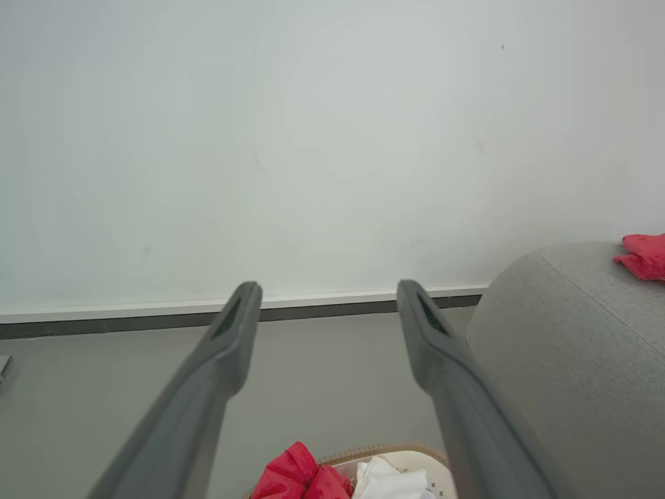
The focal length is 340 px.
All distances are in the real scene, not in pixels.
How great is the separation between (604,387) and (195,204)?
0.666 metres

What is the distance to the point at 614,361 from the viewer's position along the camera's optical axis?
415mm

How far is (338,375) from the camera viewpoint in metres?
0.689

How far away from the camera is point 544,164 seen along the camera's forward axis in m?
0.755

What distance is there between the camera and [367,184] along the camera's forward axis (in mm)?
671

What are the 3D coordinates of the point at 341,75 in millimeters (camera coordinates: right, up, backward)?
(15, 280, -557)

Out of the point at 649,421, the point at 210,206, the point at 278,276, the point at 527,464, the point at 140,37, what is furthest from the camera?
the point at 278,276

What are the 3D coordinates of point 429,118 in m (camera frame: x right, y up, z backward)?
(0.176, 0.240, -0.632)

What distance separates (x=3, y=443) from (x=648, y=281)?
3.253 feet

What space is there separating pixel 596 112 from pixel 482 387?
88.8 cm

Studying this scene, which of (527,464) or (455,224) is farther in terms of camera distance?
(455,224)

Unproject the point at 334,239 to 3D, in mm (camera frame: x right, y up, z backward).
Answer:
(5, 21, -719)

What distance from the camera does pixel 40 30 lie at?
426 millimetres

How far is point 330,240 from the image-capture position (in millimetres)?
718

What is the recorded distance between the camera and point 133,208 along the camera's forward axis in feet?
1.890

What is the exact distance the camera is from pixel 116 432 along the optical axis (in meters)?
0.520

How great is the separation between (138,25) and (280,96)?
0.214 meters

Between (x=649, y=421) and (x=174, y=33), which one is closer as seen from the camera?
(x=649, y=421)

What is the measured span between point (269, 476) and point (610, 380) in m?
0.427

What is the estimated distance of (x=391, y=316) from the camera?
868 millimetres

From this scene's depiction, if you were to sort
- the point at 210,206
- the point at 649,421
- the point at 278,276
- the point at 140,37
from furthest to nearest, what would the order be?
the point at 278,276 → the point at 210,206 → the point at 140,37 → the point at 649,421

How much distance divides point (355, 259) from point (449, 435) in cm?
69.4

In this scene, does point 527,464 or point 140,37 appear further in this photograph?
point 140,37
